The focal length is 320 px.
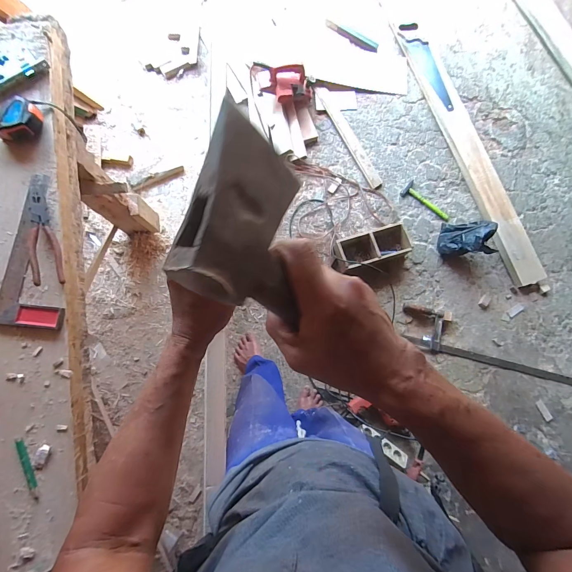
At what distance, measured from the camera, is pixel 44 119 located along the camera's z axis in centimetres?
65.7

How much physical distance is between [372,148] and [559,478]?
144.1 centimetres

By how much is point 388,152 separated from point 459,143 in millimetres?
318

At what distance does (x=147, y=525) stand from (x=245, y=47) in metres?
1.824

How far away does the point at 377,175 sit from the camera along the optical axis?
1.420 metres

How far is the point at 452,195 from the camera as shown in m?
1.422

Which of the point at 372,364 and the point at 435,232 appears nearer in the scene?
the point at 372,364

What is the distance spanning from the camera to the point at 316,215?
1390 mm

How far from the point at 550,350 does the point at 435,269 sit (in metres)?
0.560

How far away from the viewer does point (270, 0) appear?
61.29 inches

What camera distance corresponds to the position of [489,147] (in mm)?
1469

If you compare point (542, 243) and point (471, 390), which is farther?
point (542, 243)

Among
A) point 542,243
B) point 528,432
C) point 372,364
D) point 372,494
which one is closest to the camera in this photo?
point 372,364

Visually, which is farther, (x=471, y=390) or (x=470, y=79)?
(x=470, y=79)

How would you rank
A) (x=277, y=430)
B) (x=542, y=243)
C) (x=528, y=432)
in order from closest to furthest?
(x=277, y=430) → (x=528, y=432) → (x=542, y=243)

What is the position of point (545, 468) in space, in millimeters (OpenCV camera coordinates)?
(206, 144, 252)

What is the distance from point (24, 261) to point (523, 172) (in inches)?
72.71

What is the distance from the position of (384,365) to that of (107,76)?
1812 millimetres

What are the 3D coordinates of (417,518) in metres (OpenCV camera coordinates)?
(0.149, 0.264, 0.361)

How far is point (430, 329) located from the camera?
4.276 feet

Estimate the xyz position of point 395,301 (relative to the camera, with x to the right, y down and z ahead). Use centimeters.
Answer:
(45.8, 6.4, 132.5)

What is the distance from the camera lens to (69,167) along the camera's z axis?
0.716 m

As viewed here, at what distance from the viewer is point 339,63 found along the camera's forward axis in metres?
1.522
